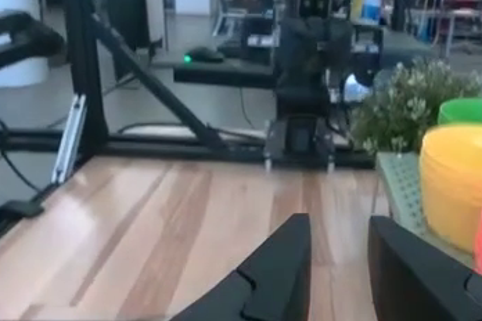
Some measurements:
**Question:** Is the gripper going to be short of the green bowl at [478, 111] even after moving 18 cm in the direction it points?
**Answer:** Yes

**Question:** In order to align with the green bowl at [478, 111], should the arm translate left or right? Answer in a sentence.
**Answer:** To bring the tool in line with the green bowl at [478, 111], nudge it right.

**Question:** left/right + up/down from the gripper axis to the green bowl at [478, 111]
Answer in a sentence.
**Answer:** In the gripper frame, pointing the fingers straight at the green bowl at [478, 111] calls for a shift of 18.4 cm right and 6.5 cm down.

